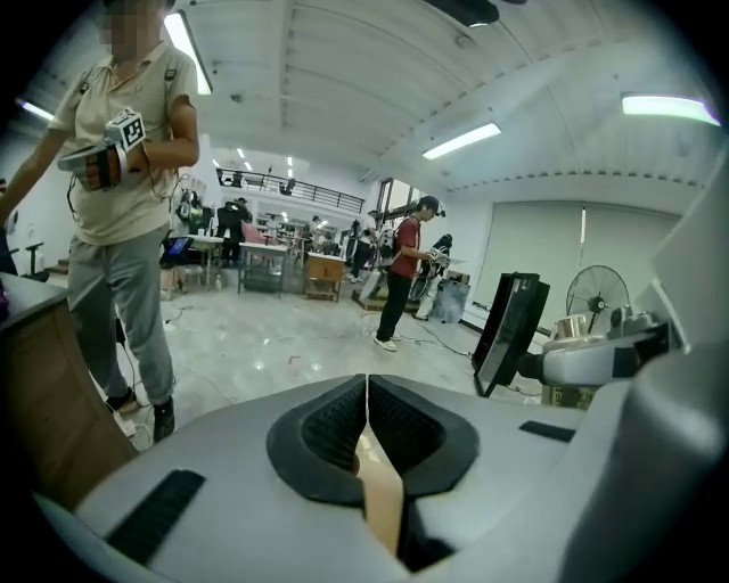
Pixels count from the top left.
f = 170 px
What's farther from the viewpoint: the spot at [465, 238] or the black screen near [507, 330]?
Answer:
The spot at [465, 238] is farther.
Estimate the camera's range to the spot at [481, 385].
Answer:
Roughly 121.1 cm from the viewpoint.
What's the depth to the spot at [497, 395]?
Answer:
Looks like 116.5 cm.
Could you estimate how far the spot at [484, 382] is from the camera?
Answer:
It's roughly 117.8 cm from the lens.
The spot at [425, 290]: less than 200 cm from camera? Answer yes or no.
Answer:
No
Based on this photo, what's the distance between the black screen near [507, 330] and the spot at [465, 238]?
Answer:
About 281.1 cm apart.
